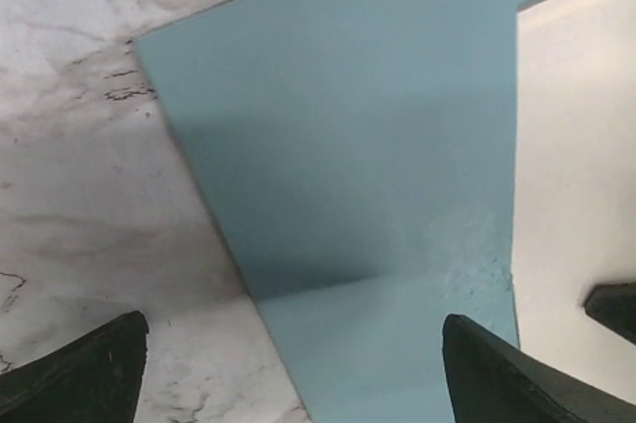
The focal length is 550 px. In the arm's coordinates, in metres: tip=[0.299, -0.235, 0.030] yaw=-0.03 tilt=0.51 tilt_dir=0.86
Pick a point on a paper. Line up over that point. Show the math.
Paper: pixel (615, 52)
Going straight down, the gripper lands at: (276, 295)
Gap right in the image ≈ 0.105 m
Gap up in the image ≈ 0.064 m
Image right, in the arm's axes = (cos(yaw), sin(yaw)) = (cos(-0.03), sin(-0.03)) = (1.000, -0.030)
Image up, in the arm's axes = (-sin(yaw), cos(yaw)) = (0.030, 1.000)
Move = gap right · image right + gap up · image up = 0.105 · (1.000, -0.030) + 0.064 · (0.030, 1.000) = (0.107, 0.061) m
Goal = tip + move = (0.299, -0.235) + (0.107, 0.061) = (0.406, -0.174) m
Length of the move = √(0.107² + 0.061²) = 0.123 m
Already lined up (within 0.02 m)? 0.123 ≥ 0.02, so no
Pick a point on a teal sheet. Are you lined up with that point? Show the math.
Teal sheet: pixel (339, 99)
Going straight down, the gripper lands at: (276, 295)
Gap right in the image ≈ 0.017 m
Gap up in the image ≈ 0.057 m
Image right, in the arm's axes = (cos(yaw), sin(yaw)) = (cos(-0.03), sin(-0.03)) = (1.000, -0.030)
Image up, in the arm's axes = (-sin(yaw), cos(yaw)) = (0.030, 1.000)
Move = gap right · image right + gap up · image up = 0.017 · (1.000, -0.030) + 0.057 · (0.030, 1.000) = (0.019, 0.056) m
Goal = tip + move = (0.299, -0.235) + (0.019, 0.056) = (0.318, -0.179) m
Length of the move = √(0.019² + 0.056²) = 0.059 m
Lined up (within 0.02 m)? 0.059 ≥ 0.02, so no
